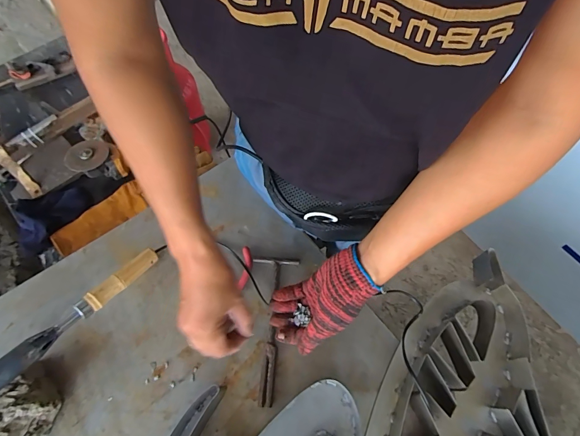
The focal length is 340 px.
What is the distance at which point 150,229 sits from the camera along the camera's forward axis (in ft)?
2.04

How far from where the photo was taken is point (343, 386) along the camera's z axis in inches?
19.91

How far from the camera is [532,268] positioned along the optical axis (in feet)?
3.94

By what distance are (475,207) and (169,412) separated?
48.2 centimetres

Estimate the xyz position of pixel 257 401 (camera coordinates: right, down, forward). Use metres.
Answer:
(-0.047, 0.265, 0.499)

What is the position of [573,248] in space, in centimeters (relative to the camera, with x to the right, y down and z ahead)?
(91.6, 9.7, 110.5)

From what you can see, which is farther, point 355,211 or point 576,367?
point 576,367

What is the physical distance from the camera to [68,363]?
529 millimetres

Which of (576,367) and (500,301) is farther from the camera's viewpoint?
(576,367)

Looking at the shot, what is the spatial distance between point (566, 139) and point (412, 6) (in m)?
0.19

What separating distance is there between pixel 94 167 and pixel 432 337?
0.79 meters

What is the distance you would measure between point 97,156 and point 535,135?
83.6 centimetres

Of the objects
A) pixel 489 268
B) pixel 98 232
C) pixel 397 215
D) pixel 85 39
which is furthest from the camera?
pixel 98 232

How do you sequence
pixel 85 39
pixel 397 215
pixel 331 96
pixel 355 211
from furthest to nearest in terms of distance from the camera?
pixel 355 211, pixel 397 215, pixel 85 39, pixel 331 96

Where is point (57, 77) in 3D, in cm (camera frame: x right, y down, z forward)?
(-70.0, -42.3, 103.3)

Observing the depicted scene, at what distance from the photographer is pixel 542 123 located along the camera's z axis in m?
0.28

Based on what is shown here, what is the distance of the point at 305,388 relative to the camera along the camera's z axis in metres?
0.51

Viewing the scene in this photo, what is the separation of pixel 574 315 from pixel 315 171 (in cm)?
124.9

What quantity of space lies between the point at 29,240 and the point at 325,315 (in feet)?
2.38

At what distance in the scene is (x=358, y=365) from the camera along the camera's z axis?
0.52m

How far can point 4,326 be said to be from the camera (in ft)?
1.78

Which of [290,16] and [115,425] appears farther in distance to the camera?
[115,425]

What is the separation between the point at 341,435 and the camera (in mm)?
481
